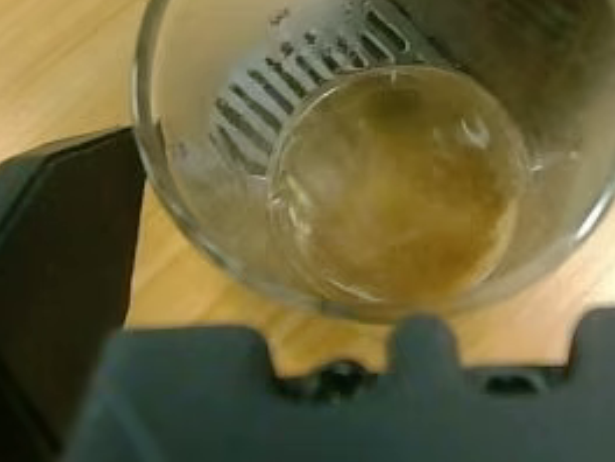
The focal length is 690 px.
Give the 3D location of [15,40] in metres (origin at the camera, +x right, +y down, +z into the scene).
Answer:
(-0.091, -0.060, 0.230)

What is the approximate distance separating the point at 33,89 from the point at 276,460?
20.2cm

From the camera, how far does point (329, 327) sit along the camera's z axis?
194mm

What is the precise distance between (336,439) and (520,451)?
1.3cm

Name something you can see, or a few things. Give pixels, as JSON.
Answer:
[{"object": "glass cup", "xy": [390, 92]}]

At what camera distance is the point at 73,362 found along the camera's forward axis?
0.098 metres

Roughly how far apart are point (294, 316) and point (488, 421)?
0.488ft

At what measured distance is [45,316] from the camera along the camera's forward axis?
0.093m

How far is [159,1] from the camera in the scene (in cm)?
9.9

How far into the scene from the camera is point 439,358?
0.056 m

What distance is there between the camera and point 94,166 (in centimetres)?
10.7

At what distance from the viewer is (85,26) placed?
0.229m

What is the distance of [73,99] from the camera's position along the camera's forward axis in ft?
0.730

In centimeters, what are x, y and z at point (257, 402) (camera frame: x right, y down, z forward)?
(-0.4, 1.3, 5.4)
